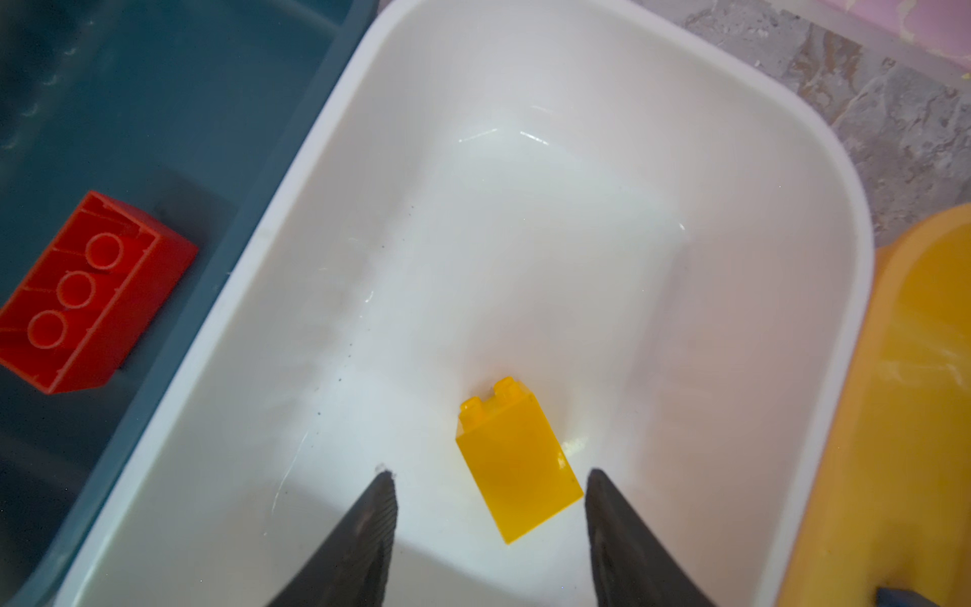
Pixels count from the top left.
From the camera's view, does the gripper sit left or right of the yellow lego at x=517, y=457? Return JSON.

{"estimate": "left"}

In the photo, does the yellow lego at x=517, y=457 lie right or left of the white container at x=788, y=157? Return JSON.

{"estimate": "left"}

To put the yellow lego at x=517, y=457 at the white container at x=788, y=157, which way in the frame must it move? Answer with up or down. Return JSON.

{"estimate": "up"}

